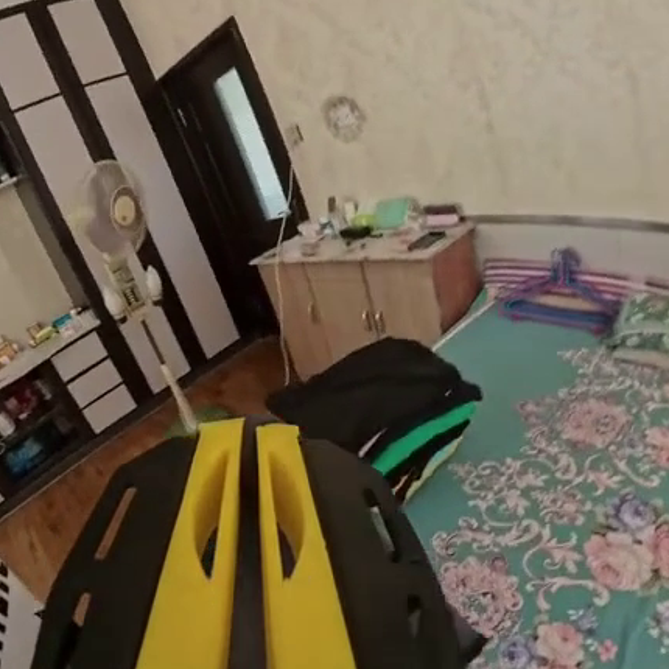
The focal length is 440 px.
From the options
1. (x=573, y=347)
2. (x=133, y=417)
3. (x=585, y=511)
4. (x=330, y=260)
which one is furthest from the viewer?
(x=133, y=417)

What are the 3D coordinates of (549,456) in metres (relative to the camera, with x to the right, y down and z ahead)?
(0.650, 0.325, 1.208)

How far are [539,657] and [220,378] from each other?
126.55 inches

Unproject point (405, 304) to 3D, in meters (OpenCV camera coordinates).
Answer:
(0.348, -0.152, 2.183)

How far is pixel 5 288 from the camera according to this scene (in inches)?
107.31

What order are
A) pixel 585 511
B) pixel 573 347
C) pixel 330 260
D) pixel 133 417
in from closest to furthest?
pixel 585 511 → pixel 573 347 → pixel 330 260 → pixel 133 417

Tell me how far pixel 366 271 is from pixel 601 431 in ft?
4.414

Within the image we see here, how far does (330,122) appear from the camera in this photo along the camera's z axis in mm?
2545

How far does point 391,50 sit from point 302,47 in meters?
0.596

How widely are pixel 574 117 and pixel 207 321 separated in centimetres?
311.8

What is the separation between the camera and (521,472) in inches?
46.44

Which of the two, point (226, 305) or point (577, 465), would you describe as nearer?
point (577, 465)

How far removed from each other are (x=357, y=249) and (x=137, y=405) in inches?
90.36

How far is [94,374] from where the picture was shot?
306.7 centimetres

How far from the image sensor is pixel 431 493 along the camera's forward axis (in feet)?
3.897

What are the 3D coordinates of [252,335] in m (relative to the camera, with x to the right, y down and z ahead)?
(-0.753, -0.002, 4.058)

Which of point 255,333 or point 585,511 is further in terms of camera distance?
point 255,333

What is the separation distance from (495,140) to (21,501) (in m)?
3.857

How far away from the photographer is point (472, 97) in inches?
75.59

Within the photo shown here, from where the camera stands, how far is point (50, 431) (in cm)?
291.6

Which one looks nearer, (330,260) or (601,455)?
(601,455)

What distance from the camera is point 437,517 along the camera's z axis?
1.103 m

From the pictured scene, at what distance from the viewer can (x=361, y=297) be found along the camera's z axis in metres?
2.364
